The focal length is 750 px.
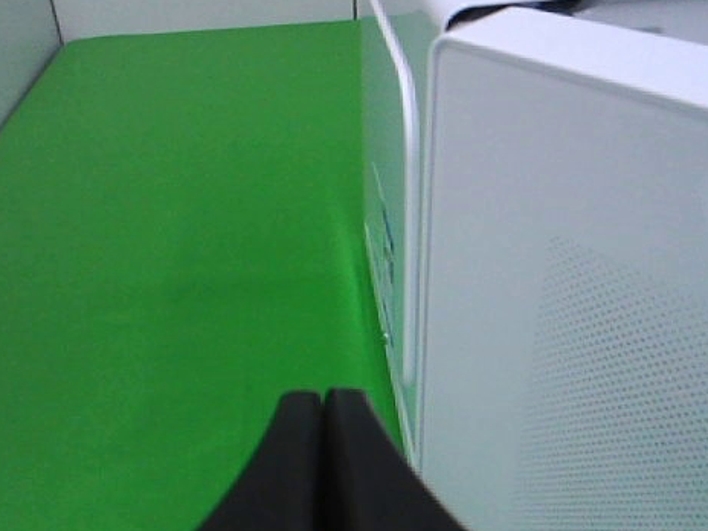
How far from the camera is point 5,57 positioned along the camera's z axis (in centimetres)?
84.5

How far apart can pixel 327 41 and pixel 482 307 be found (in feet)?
2.833

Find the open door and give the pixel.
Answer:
[600,377]

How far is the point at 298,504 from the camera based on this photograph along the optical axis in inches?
3.34

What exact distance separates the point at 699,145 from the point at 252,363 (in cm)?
37.4

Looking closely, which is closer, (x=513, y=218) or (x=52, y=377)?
(x=513, y=218)

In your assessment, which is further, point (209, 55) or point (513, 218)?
point (209, 55)

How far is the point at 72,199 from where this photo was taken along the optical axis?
0.685m

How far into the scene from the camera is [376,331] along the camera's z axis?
1.676 feet

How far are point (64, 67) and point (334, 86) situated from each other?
0.378 m

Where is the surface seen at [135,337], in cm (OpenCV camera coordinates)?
(-15.1, 5.0, 51.5)

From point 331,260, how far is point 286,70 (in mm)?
432

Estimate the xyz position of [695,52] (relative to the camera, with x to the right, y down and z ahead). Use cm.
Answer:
(7.2, -4.5, 16.4)

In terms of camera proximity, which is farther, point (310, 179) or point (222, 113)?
point (222, 113)

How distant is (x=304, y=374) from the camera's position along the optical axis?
1.568 feet

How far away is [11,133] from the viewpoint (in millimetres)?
815

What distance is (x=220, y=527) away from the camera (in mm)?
79

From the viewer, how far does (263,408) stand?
0.455 m
